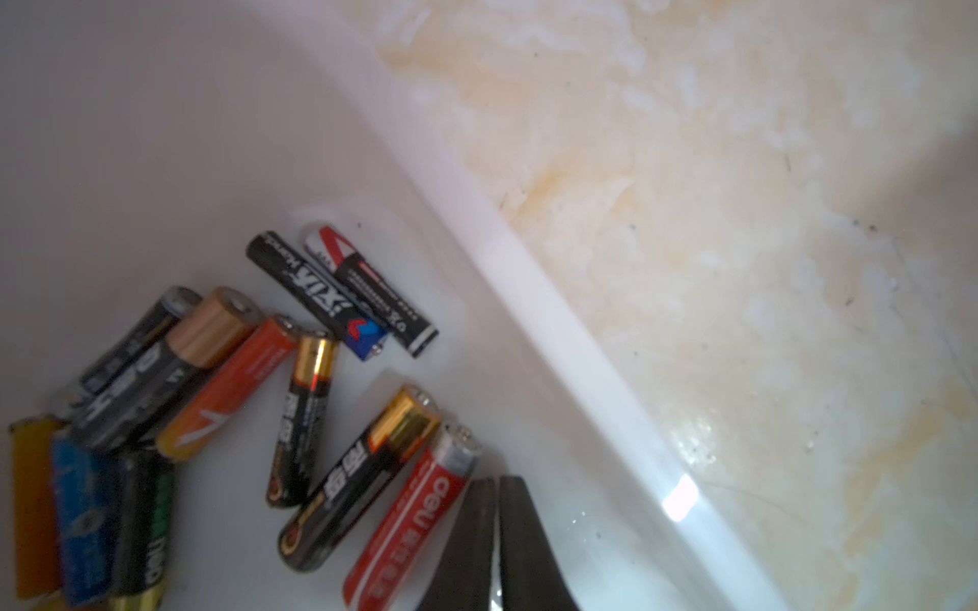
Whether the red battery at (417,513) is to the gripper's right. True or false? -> false
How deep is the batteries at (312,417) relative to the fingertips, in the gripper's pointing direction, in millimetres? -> about 6 millimetres
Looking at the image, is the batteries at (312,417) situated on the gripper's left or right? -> left
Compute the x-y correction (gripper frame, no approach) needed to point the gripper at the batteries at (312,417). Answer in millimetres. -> 48 millimetres left, 21 millimetres up
